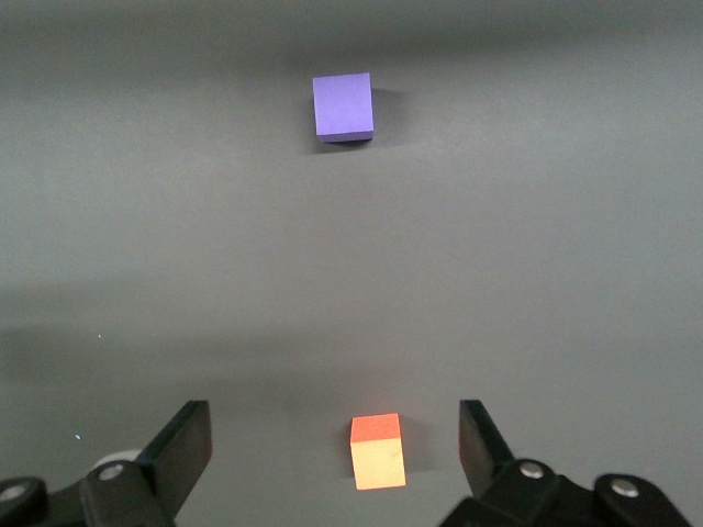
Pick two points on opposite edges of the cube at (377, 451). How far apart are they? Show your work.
Physical size ≈ 6.0 cm
Opposite edges: (351, 454), (401, 449)
Size in pixels = √((401 − 351)² + (454 − 449)²) = 50 px
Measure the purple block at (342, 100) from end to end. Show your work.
Physical size ≈ 6.6 cm
Opposite edges: (340, 76), (346, 140)
Size in pixels = √((346 − 340)² + (140 − 76)²) = 64 px
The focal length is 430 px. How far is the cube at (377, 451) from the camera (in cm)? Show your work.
Distance from the camera = focal length × physical size / size in pixels = 430 × 6.0 / 50 = 51.6 cm
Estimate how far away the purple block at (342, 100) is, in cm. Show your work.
Distance from the camera = focal length × physical size / size in pixels = 430 × 6.6 / 64 = 44.3 cm
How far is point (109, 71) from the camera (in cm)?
50.9
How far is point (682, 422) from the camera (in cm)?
54.5
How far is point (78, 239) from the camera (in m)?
0.54
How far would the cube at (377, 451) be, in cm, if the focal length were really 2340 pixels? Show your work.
Distance from the camera = focal length × physical size / size in pixels = 2340 × 6.0 / 50 = 280.8 cm
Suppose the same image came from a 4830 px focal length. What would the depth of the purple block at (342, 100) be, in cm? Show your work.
Distance from the camera = focal length × physical size / size in pixels = 4830 × 6.6 / 64 = 498.1 cm
